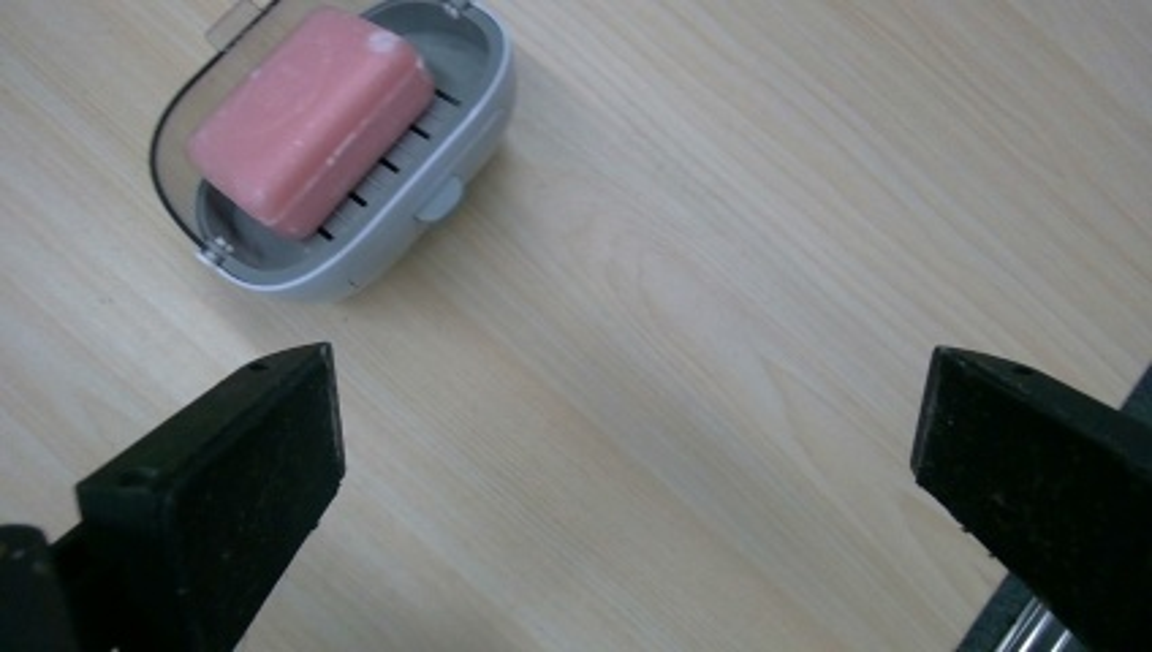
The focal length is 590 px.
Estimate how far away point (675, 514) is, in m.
0.246
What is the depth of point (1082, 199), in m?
0.280
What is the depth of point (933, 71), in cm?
28.0
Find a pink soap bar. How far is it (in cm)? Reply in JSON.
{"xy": [319, 112], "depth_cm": 18.8}
